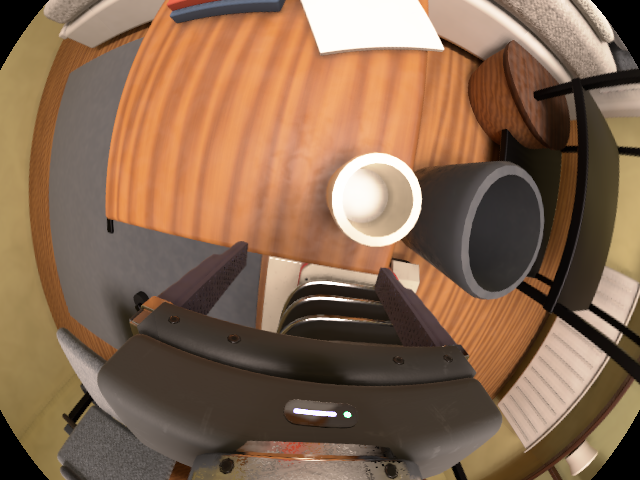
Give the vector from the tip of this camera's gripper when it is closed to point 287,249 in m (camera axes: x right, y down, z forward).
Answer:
(-0.042, -0.012, 0.115)

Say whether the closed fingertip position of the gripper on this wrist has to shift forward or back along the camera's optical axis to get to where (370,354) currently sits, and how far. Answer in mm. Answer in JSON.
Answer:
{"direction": "back", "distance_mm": 137}

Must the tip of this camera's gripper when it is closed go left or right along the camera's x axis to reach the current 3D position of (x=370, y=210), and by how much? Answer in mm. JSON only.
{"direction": "right", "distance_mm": 77}

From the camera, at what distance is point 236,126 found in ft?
0.899

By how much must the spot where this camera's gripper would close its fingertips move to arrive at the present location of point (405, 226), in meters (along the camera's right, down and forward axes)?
(0.097, -0.040, 0.012)

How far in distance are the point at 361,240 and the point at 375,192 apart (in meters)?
0.103

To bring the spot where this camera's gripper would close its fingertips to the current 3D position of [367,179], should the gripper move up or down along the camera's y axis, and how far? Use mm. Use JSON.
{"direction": "up", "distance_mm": 109}

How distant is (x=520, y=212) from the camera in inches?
16.84

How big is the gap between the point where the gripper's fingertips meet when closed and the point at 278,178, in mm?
152

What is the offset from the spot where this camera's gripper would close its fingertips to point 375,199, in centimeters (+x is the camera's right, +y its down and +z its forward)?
(8.4, -8.2, 8.8)

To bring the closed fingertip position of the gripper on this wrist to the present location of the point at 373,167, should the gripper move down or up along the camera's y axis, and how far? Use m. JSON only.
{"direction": "up", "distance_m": 0.114}

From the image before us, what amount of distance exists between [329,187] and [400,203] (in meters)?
0.088

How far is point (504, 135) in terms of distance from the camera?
551 mm

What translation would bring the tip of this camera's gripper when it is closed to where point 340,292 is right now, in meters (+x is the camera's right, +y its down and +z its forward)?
(0.059, 0.107, 0.334)

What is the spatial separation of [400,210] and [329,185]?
0.089 metres

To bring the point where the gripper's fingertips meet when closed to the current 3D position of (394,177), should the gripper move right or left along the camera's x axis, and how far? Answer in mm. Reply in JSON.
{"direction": "right", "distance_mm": 94}

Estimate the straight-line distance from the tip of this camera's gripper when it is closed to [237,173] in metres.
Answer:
0.187

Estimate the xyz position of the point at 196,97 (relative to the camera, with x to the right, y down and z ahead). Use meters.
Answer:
(-0.197, -0.227, 0.257)

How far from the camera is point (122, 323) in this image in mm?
891

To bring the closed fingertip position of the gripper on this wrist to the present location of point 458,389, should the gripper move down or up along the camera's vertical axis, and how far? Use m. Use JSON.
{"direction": "down", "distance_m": 0.025}
